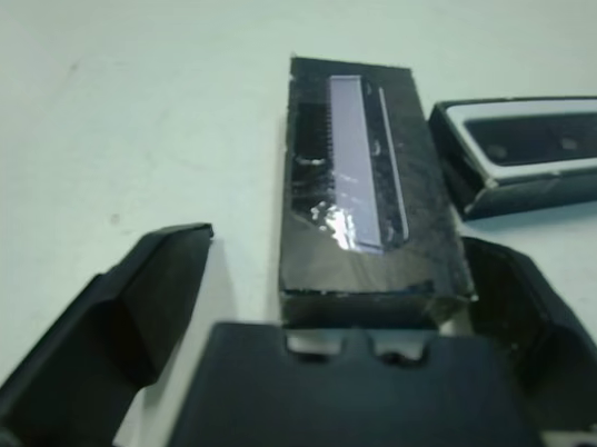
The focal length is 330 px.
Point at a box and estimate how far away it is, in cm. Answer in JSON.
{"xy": [371, 249], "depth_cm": 9.4}
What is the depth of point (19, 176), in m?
0.12
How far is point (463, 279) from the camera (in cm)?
9.1
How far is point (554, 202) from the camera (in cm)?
14.5
